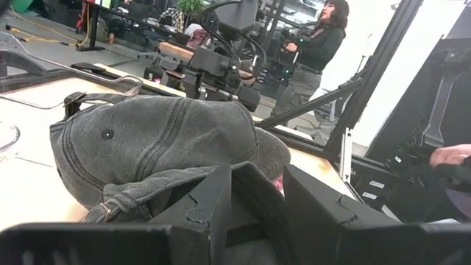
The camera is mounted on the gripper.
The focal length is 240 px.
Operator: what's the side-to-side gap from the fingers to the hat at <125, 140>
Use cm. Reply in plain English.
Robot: The side-to-side move that centers the gripper on the hat at <125, 140> is 9.5 centimetres left.
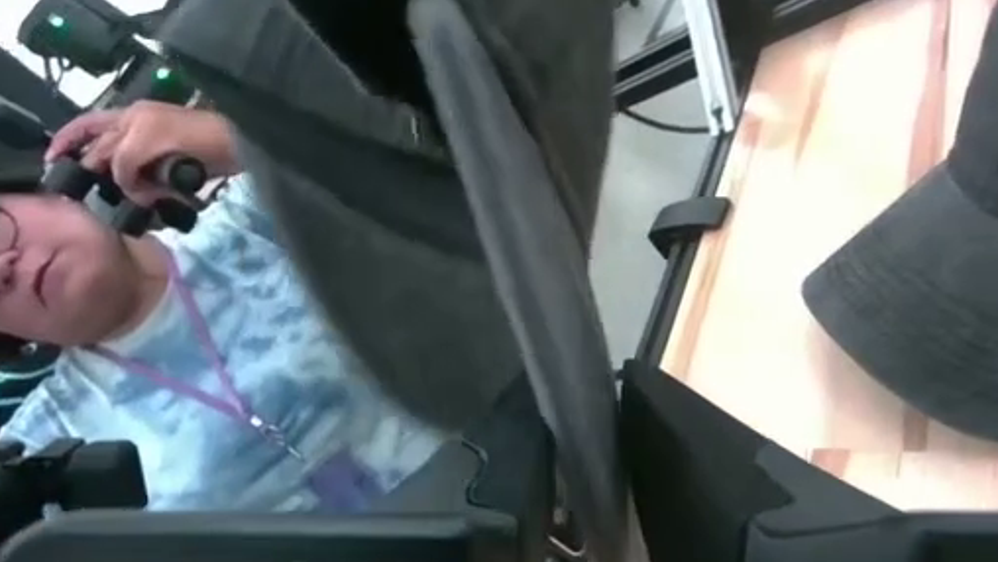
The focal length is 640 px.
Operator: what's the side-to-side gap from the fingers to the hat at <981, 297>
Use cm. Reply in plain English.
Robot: The side-to-side move that centers the gripper on the hat at <981, 297> is 15.3 centimetres right.
